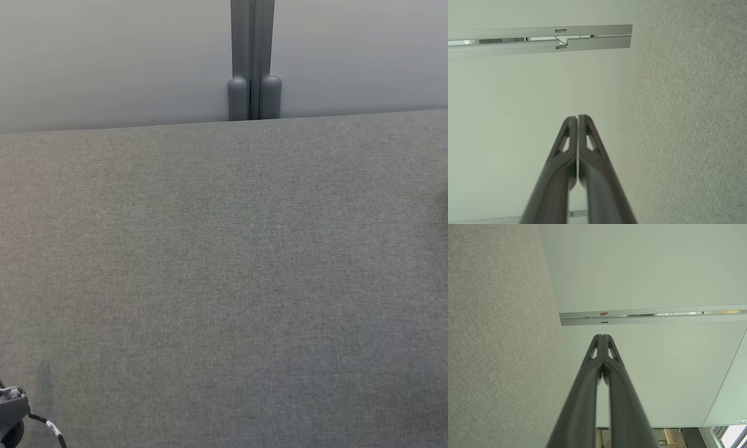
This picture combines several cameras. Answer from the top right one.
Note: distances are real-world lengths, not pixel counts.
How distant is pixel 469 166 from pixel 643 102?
2.884 ft

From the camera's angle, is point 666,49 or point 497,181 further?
point 497,181

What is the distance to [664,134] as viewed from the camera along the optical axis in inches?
11.02

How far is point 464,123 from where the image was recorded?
783 mm

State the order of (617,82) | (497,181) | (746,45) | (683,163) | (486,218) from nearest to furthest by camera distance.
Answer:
(746,45), (683,163), (617,82), (497,181), (486,218)

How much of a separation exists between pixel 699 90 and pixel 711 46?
39mm

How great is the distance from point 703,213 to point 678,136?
0.243 ft

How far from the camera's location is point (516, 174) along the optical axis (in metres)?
1.000

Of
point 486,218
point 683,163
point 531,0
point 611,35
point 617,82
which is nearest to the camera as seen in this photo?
point 683,163

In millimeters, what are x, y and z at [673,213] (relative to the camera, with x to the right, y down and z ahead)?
(86, 116, 271)

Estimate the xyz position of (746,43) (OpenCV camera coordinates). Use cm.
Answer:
(9.9, -4.6, 15.9)

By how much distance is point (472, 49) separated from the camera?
2.112 ft

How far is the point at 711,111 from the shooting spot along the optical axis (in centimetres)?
19.7

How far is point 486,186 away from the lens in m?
1.007

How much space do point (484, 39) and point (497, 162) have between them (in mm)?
532

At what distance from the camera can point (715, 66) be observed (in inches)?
7.42

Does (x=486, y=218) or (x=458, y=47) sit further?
(x=486, y=218)

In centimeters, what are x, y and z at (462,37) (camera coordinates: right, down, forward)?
(-40.5, -22.6, 62.3)

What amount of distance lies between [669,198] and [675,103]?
114 mm

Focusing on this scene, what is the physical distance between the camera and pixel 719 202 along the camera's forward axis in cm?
19.8

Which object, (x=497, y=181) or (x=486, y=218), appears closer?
(x=497, y=181)

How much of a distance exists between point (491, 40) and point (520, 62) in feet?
0.358

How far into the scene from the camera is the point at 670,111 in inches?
10.27
